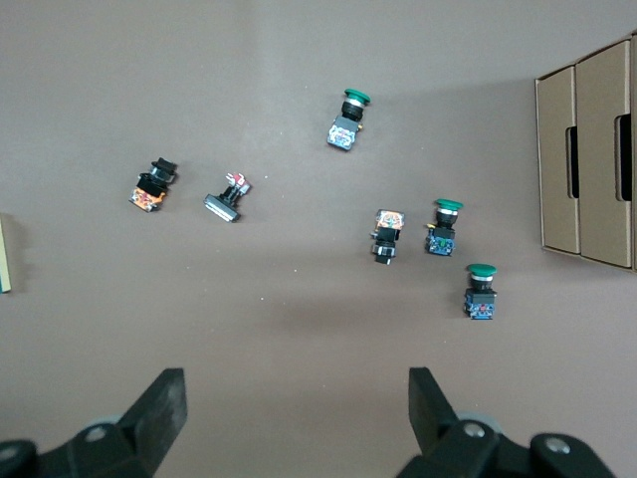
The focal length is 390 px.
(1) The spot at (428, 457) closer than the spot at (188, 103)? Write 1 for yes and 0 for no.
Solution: 1
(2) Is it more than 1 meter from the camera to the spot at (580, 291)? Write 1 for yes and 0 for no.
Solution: 0
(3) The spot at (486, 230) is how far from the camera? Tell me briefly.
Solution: The depth is 0.568 meters.
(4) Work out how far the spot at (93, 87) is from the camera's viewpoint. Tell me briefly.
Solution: About 0.546 meters from the camera.
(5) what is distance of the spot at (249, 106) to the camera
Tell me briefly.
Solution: Maybe 0.547 meters.
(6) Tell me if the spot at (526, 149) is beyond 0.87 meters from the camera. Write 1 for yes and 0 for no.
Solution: 0
